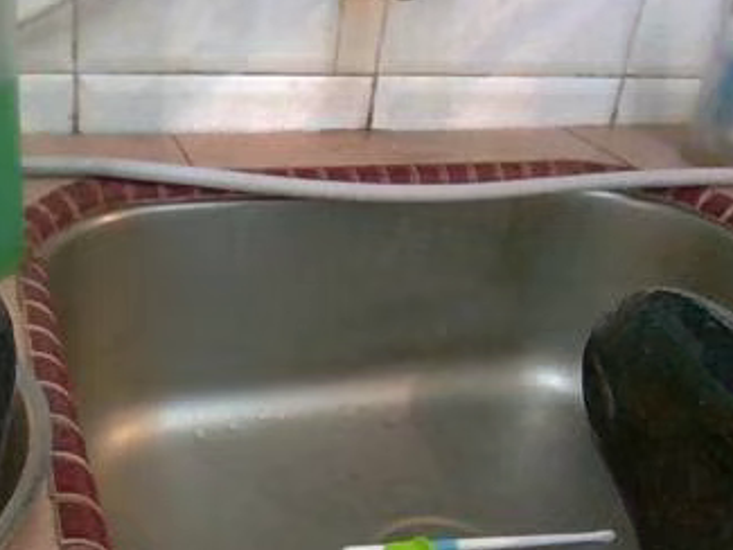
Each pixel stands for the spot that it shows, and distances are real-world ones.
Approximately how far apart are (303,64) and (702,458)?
0.519m

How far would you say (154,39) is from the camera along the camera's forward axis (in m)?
0.527

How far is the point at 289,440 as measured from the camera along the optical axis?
0.551 meters

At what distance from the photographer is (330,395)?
1.885 feet

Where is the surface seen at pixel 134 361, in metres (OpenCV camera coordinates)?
(-0.132, 0.049, 0.495)

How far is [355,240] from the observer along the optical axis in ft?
1.766

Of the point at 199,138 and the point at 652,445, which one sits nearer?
the point at 652,445

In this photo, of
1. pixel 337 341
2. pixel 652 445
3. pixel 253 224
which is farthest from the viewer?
pixel 337 341

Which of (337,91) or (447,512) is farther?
(337,91)

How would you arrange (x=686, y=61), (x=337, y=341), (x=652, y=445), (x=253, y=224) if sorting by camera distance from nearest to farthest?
1. (x=652, y=445)
2. (x=253, y=224)
3. (x=337, y=341)
4. (x=686, y=61)

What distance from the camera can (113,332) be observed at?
0.474 meters

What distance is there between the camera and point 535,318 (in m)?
0.620

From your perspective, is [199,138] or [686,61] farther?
[686,61]

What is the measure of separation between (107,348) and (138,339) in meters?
0.025

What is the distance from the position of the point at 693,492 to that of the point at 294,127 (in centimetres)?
52.5

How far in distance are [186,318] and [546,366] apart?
256mm

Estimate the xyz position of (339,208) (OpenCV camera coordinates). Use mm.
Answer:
(-18, -39, 525)

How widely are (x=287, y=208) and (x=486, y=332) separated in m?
0.177

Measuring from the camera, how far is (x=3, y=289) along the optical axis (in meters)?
0.358

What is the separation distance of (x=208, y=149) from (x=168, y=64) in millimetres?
57

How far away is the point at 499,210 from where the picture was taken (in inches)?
22.45

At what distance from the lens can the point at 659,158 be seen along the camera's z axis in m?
0.636

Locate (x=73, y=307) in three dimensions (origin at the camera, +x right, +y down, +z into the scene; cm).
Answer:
(-14.6, 1.6, 43.1)
